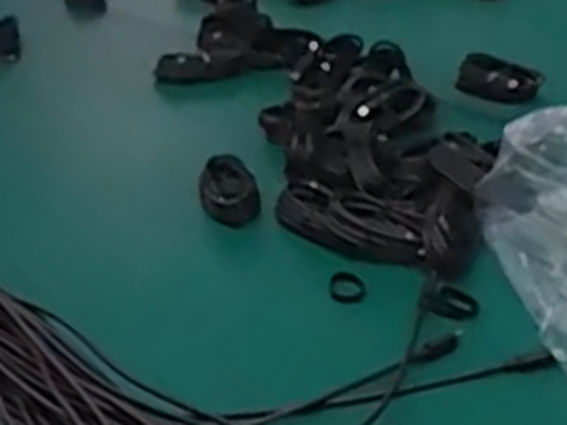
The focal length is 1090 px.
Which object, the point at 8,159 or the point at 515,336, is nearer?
the point at 515,336

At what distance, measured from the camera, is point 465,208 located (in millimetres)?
716

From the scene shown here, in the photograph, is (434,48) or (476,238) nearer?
(476,238)

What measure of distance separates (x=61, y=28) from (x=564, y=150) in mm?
589

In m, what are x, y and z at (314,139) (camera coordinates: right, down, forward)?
(0.023, -0.053, 0.791)

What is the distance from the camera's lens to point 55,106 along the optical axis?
3.566 feet

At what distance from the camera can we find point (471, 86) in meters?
0.911

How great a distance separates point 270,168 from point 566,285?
27.5 cm

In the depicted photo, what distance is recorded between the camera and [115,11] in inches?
44.85

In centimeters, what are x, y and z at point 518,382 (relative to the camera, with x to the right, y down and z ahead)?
(13.0, 9.4, 59.7)

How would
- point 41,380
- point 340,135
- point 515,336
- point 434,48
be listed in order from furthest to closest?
1. point 434,48
2. point 340,135
3. point 515,336
4. point 41,380

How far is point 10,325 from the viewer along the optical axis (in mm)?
599

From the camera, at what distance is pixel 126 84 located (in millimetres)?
1121

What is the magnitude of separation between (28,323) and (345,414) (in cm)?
18.1

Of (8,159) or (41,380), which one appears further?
(8,159)

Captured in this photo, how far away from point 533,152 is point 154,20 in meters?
0.584

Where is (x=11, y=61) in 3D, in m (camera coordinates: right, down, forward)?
(-0.261, -0.145, 1.045)

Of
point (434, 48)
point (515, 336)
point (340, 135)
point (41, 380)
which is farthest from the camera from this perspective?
point (434, 48)

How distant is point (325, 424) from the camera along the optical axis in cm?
57.0

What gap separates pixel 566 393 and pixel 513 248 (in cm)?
12.4

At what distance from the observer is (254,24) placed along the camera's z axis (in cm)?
101.4

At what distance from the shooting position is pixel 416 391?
0.580 m

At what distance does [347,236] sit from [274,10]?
0.427m
